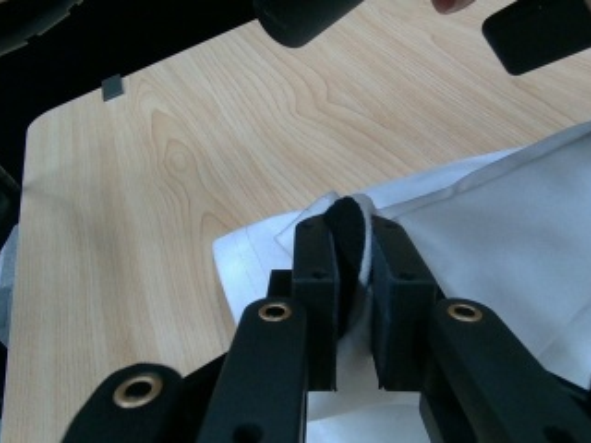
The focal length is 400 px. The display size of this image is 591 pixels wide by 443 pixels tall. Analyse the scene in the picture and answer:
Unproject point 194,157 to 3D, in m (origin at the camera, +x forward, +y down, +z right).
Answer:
(0.299, -0.047, -0.074)

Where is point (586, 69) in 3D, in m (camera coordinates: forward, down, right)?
(0.256, -0.101, 0.192)

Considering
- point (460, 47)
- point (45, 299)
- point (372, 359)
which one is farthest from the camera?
point (460, 47)

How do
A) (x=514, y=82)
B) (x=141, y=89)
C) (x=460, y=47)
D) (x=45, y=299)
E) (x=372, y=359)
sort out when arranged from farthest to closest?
1. (x=141, y=89)
2. (x=460, y=47)
3. (x=514, y=82)
4. (x=45, y=299)
5. (x=372, y=359)

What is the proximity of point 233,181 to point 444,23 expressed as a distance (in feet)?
0.761

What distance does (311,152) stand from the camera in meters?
0.269

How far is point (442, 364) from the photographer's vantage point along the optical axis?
0.064 metres

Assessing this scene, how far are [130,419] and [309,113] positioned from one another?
0.891 feet

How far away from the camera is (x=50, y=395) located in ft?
0.656

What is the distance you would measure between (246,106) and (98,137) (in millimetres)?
136

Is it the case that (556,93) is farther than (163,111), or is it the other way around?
(163,111)

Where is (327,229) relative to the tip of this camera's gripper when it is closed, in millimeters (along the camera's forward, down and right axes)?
(-11, -4, -4)

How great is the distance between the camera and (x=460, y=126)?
25.0 cm

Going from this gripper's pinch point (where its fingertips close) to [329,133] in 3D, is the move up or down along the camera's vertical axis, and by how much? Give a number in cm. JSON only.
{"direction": "up", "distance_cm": 6.7}

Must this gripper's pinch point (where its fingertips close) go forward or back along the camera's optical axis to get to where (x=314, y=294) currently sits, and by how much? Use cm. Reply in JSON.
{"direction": "back", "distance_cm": 3.7}

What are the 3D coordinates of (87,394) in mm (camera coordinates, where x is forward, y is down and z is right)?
(195, 83, -100)

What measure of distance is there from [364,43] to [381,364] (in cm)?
32.8

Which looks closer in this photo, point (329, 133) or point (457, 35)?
point (329, 133)

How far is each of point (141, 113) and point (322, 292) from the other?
339 millimetres

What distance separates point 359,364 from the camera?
0.286ft

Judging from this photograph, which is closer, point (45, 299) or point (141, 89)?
point (45, 299)

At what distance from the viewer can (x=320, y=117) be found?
11.50 inches

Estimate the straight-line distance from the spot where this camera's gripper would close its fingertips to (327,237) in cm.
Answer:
1.8

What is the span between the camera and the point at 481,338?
6.1 centimetres

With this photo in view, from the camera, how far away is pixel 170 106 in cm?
35.9

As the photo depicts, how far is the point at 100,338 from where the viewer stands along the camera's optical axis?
215 millimetres

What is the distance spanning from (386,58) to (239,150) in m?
0.145
